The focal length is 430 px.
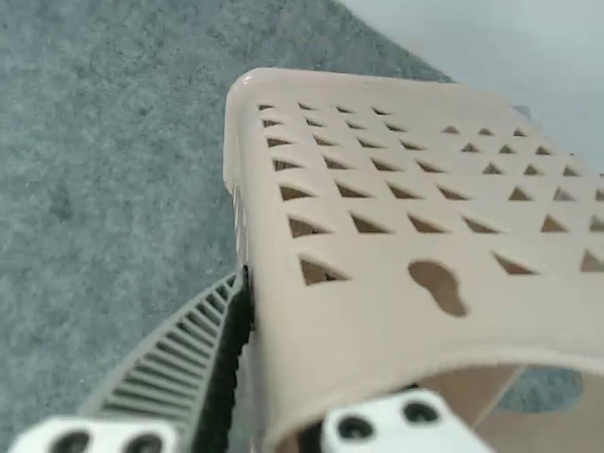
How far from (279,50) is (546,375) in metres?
0.256

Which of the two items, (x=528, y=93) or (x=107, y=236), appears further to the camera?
(x=528, y=93)

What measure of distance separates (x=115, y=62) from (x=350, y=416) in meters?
0.232

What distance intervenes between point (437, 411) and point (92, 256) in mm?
186

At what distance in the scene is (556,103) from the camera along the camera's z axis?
27.1 cm

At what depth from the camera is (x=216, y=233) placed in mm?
228

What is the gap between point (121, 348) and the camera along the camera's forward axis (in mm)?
204

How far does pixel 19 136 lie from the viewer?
214 mm

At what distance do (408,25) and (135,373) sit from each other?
260 mm

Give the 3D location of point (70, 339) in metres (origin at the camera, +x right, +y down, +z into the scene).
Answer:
(-0.108, 0.052, 0.200)

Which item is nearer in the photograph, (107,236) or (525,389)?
(107,236)

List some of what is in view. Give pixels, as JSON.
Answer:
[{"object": "basket", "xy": [407, 218]}]

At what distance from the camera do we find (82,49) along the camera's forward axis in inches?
9.14

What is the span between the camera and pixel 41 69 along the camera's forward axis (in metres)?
0.224

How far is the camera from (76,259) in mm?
209

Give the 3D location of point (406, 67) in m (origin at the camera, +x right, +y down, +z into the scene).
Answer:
(0.070, -0.107, 0.284)

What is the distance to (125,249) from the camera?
21.5 cm

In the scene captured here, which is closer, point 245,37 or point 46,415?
point 46,415
